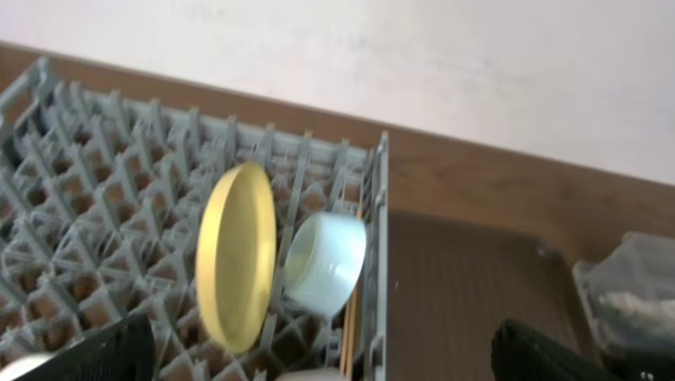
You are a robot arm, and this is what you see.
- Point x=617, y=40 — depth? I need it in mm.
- The camera is 596 mm from point x=617, y=40.
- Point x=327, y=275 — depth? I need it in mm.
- The camera is 382 mm from point x=327, y=275.
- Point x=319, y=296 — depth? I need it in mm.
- The camera is 388 mm from point x=319, y=296.
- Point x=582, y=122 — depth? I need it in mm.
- The camera is 707 mm from point x=582, y=122.
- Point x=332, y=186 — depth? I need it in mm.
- The camera is 539 mm from point x=332, y=186.
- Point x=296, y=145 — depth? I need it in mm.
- The camera is 613 mm from point x=296, y=145.
